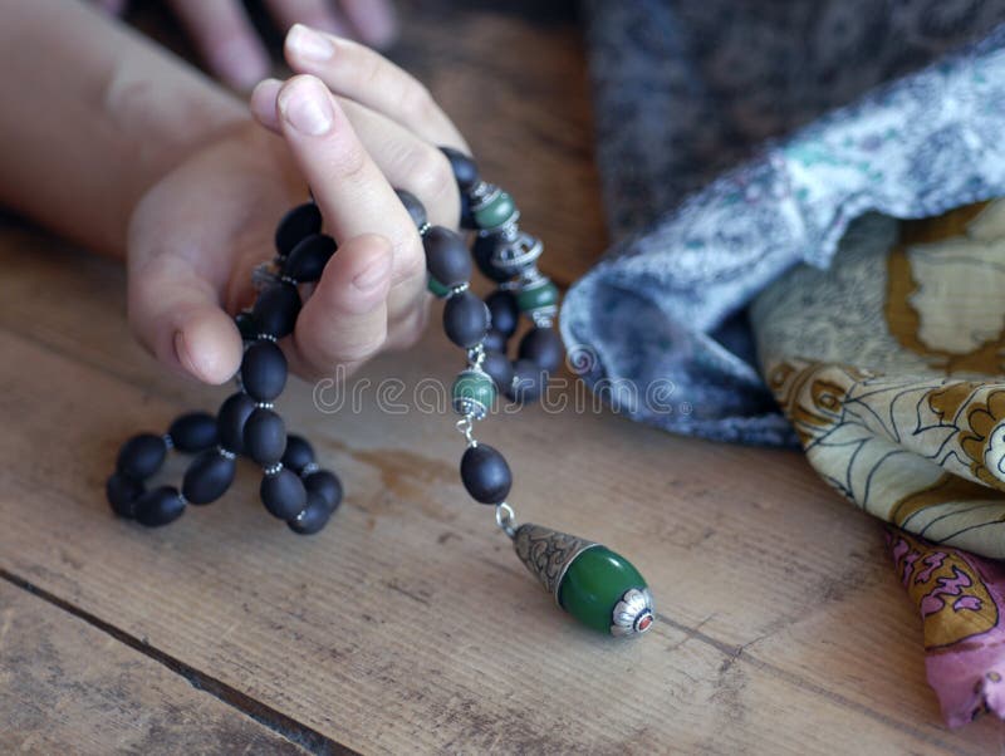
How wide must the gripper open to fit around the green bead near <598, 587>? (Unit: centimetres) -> That'd be about 1.9 cm.
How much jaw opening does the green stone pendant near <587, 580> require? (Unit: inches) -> 0.8 in wide.
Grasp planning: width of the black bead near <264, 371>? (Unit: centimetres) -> 1.2 cm wide.
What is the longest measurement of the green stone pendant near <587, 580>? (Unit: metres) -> close to 0.042 m
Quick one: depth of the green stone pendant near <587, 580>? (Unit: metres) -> That's 0.433 m.
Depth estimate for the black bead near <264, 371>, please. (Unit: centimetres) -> Roughly 45.4 cm.
